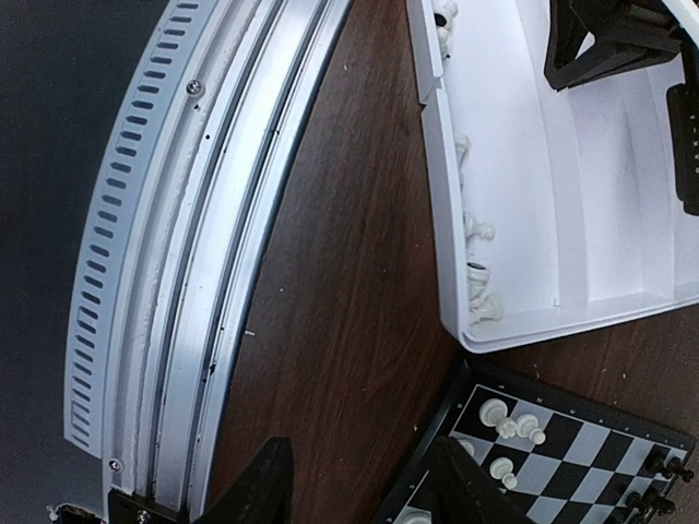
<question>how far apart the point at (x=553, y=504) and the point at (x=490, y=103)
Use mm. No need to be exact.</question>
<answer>About 287 mm.</answer>
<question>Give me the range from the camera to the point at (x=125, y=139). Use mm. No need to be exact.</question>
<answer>About 202 mm.</answer>
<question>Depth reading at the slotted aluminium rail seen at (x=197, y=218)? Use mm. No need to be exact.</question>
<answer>About 208 mm.</answer>
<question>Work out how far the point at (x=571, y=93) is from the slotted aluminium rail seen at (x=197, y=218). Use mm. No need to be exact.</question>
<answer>About 259 mm.</answer>
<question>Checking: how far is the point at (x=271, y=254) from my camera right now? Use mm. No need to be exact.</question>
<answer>About 211 mm.</answer>
